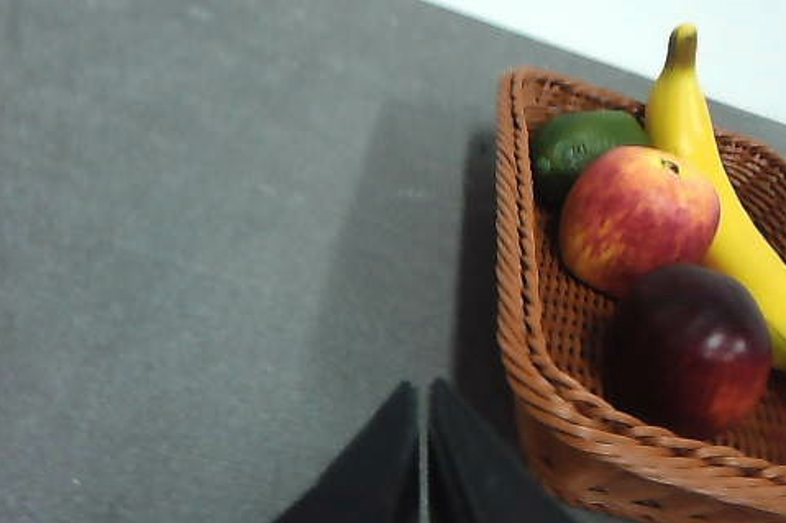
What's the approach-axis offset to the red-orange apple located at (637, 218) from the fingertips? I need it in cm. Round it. 21 cm
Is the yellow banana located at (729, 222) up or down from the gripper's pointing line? down
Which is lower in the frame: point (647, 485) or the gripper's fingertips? point (647, 485)
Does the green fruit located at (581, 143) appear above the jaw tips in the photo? yes
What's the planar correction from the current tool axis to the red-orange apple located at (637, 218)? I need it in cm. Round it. 9 cm right and 4 cm down
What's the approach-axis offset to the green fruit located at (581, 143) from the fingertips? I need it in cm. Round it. 28 cm
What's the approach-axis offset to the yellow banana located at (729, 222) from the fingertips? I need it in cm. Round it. 25 cm
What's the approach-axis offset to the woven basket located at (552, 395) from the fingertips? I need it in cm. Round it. 8 cm
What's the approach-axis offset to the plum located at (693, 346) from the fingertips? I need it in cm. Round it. 14 cm
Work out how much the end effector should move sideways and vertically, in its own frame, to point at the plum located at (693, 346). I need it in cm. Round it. 10 cm right and 7 cm down
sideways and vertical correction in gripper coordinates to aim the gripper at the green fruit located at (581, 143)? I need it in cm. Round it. 8 cm right and 3 cm down
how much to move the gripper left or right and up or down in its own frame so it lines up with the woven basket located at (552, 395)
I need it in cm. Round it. 4 cm right and 5 cm down
